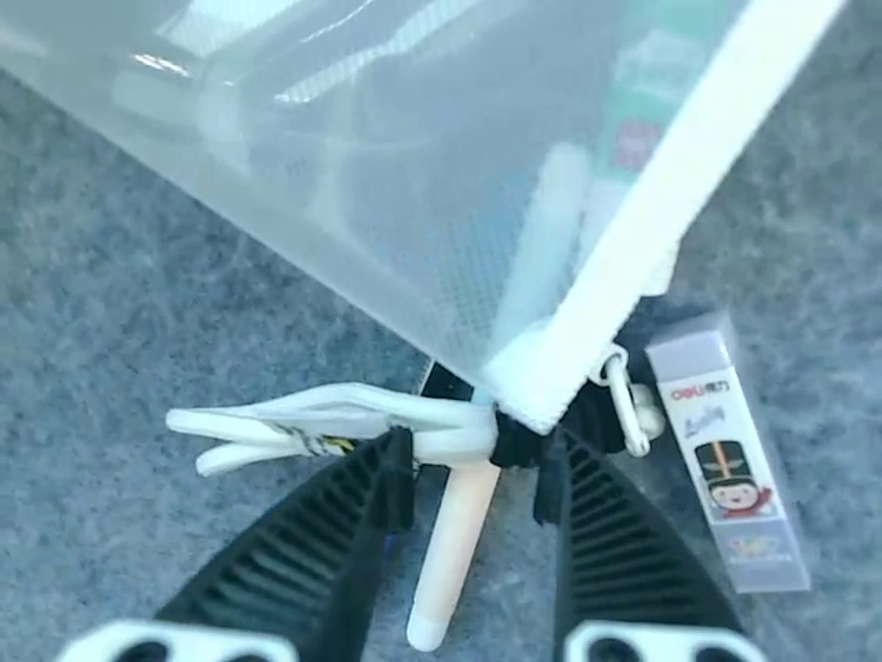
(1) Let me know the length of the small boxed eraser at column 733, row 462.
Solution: About 6.1 cm.
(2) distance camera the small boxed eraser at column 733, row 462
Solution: About 13.0 cm.
